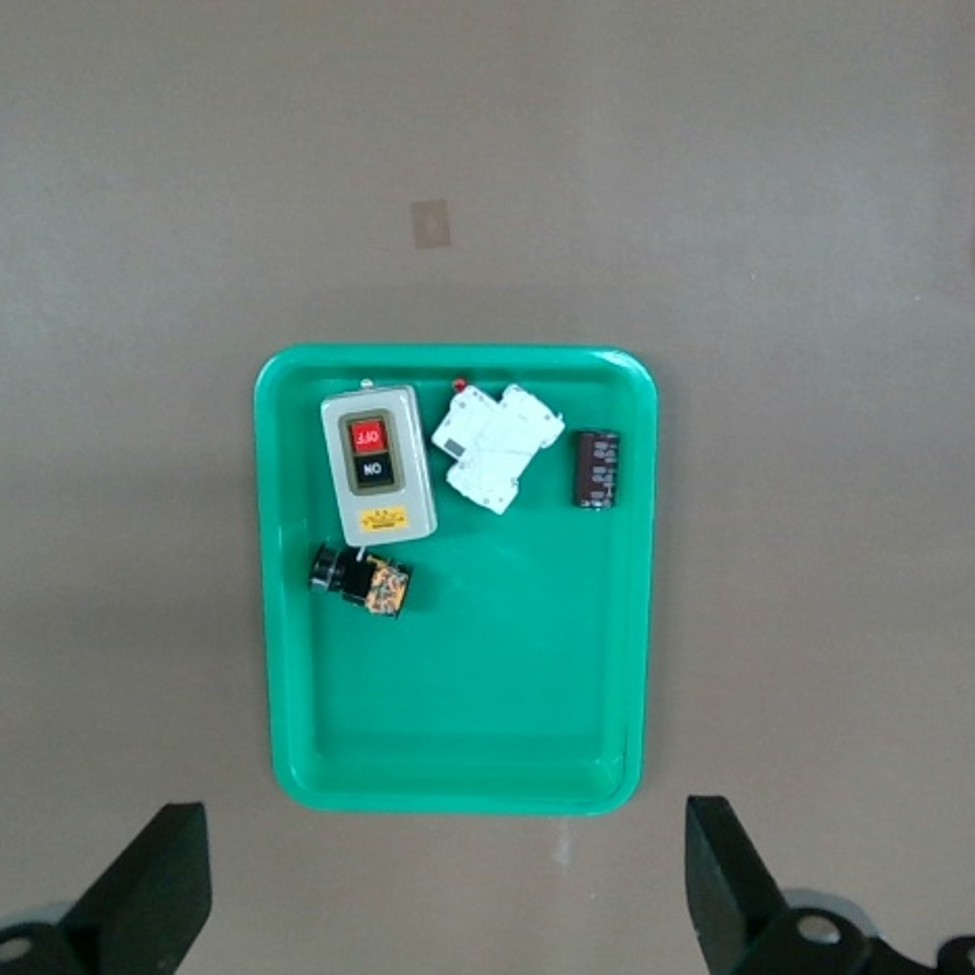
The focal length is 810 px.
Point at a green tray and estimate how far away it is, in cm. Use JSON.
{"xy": [492, 698], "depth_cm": 59.4}
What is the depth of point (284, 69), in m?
0.512
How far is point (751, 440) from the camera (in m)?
0.555
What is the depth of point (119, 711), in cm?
60.3
